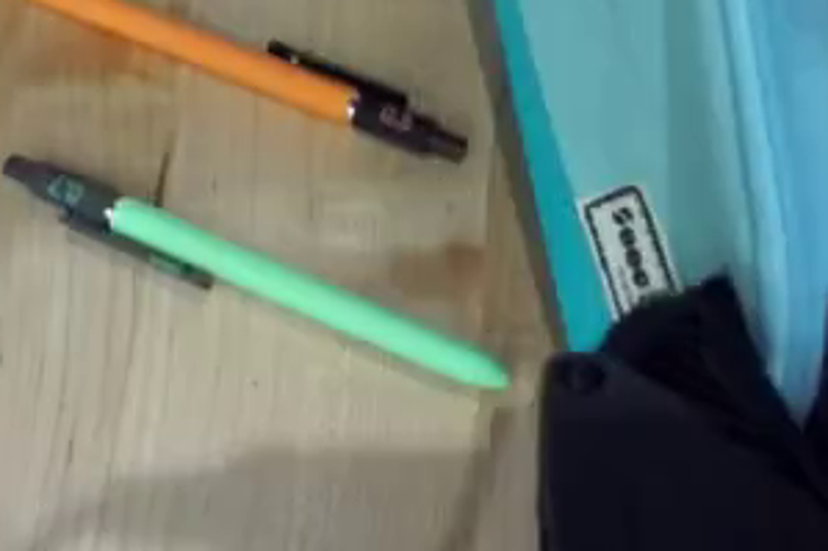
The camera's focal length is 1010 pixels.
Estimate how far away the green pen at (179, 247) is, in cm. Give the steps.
Physical size ≈ 14.4 cm
Edge pixels: (4, 170), (496, 386)
Size in pixels = √((496 - 4)² + (386 - 170)²) = 537 px
Distance from the camera = focal length × physical size / size in pixels = 1010 × 14.4 / 537 = 27.1 cm
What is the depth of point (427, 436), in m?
0.260
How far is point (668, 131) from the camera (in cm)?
19.4
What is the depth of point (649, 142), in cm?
19.7
